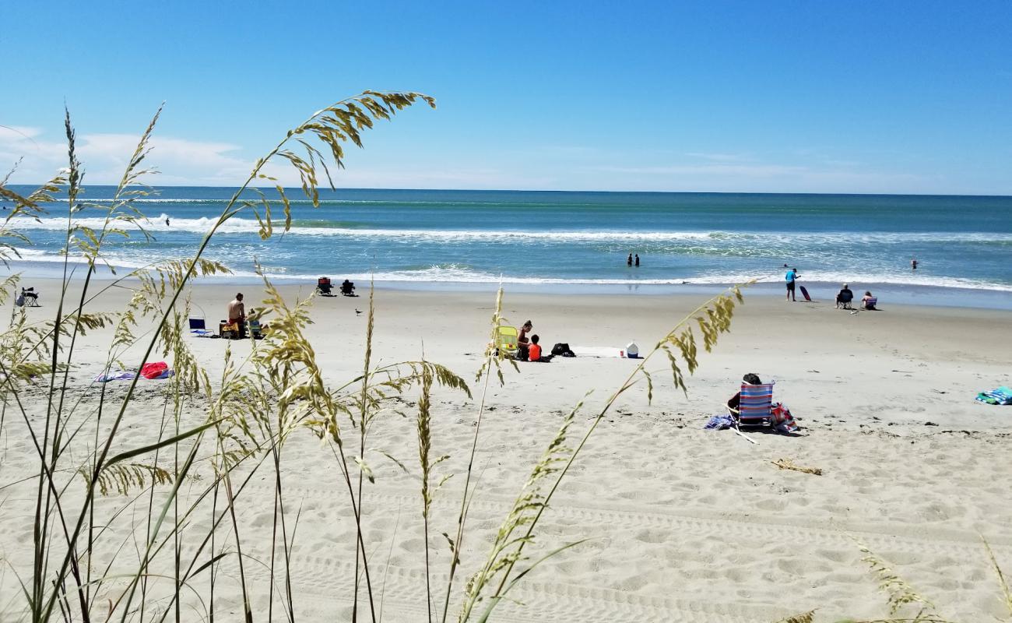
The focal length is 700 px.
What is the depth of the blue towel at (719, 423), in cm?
869.5
